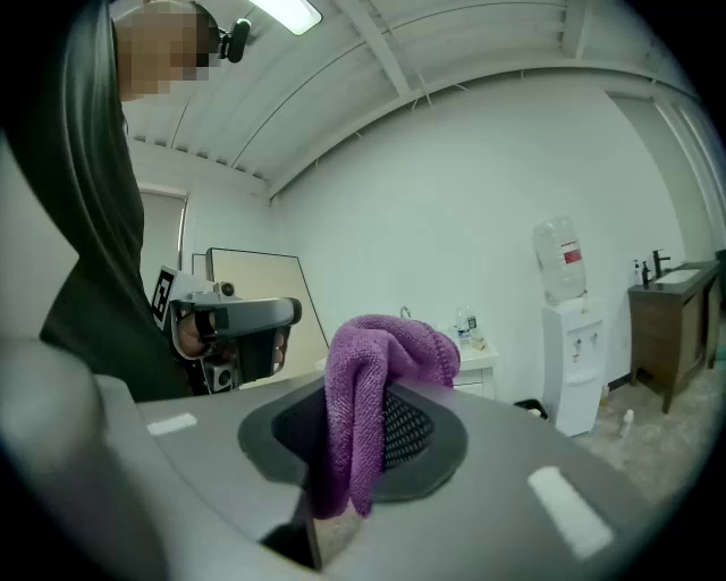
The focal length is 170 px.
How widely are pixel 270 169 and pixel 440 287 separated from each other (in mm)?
2331

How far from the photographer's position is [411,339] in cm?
9.4

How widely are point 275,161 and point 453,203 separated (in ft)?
6.573

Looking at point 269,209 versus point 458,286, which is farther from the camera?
point 269,209

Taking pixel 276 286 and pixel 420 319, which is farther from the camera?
pixel 276 286

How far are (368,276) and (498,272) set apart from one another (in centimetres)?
98.9

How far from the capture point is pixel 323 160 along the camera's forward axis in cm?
168.0

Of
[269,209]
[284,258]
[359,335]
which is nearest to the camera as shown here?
[359,335]

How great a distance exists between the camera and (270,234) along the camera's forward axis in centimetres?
189.9

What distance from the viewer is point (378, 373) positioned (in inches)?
2.98

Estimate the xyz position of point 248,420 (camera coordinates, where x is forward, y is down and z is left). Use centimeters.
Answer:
(4.8, 5.0, 4.3)

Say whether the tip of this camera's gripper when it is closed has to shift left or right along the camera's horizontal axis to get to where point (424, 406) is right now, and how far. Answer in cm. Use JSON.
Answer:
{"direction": "right", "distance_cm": 3.3}

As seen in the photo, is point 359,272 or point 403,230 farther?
point 359,272

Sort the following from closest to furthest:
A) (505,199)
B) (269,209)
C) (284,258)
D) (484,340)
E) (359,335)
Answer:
1. (359,335)
2. (484,340)
3. (505,199)
4. (284,258)
5. (269,209)

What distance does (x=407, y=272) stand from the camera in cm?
128.6

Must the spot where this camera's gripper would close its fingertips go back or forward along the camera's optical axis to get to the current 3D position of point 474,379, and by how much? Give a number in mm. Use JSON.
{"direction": "forward", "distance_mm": 551}

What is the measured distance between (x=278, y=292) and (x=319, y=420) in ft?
5.316

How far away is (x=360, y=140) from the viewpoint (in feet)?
4.753

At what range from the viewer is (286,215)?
6.515ft

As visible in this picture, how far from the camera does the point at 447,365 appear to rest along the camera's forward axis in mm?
90

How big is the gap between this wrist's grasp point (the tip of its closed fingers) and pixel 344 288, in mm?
1475

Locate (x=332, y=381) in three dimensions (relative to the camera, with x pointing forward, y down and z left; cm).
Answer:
(7.6, 4.6, 1.4)

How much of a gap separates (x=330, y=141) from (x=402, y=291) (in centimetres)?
164.2

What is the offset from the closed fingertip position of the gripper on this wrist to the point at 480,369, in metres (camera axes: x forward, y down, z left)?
(0.541, 0.323, -0.547)

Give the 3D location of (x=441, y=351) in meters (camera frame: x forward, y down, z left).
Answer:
(0.093, 0.038, -0.047)

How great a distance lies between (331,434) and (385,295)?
1.321 meters

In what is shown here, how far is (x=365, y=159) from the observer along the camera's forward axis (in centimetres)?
142.7
